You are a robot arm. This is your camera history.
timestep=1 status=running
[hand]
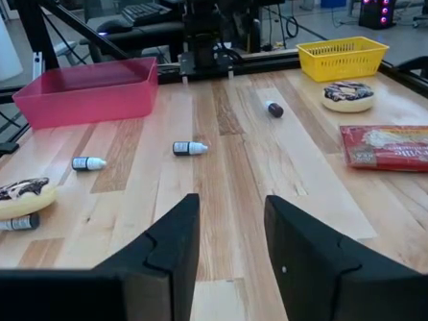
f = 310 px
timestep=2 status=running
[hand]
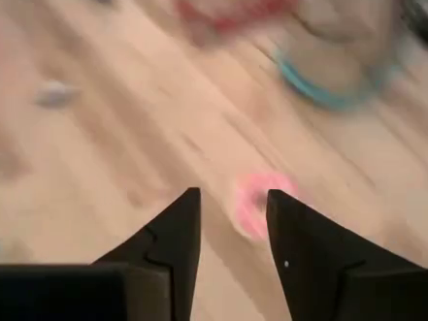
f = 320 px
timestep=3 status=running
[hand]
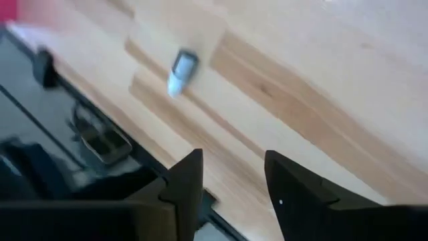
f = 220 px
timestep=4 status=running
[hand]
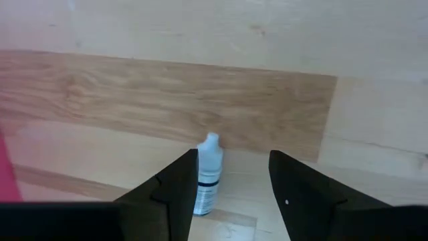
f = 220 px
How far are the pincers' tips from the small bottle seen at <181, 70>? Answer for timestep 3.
13.4 centimeters.
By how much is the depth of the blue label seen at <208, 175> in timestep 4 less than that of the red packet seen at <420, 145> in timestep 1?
26.9 centimeters.
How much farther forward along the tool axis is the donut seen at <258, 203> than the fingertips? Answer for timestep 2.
22.1 centimeters.
